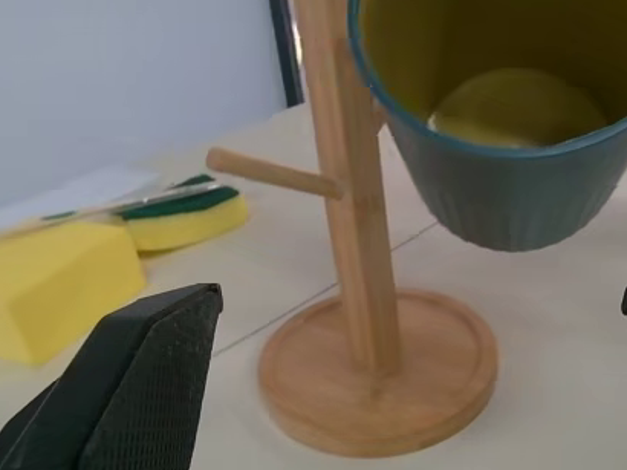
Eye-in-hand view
depth gap the spot at (484, 78) vs the spot at (179, 316):
12.7 cm
depth gap the spot at (69, 227) vs the spot at (526, 385):
13.9 cm
depth gap the spot at (87, 251) vs the spot at (517, 150):
27.1 cm
distance between the spot at (526, 385) and the spot at (69, 227):
31.6 cm
the spot at (87, 251) to the spot at (179, 316) dist:
33.7 cm
